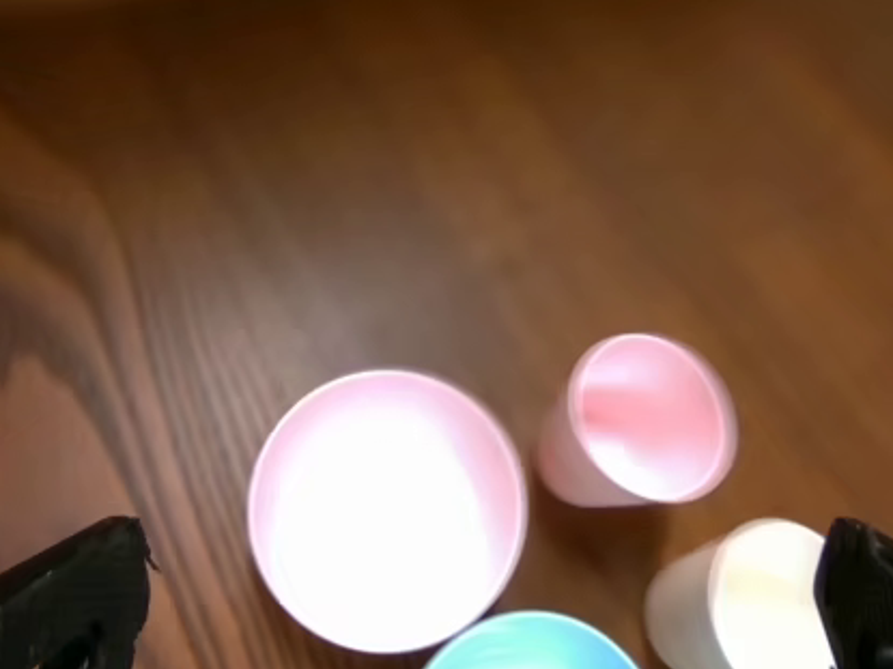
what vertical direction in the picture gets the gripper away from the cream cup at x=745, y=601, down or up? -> up
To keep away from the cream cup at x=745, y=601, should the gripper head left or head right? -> left
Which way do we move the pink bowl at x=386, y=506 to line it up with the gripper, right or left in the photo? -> right
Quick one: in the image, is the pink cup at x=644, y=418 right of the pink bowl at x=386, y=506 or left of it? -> right
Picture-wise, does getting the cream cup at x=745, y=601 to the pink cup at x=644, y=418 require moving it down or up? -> up
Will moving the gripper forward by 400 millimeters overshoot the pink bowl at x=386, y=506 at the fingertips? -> yes
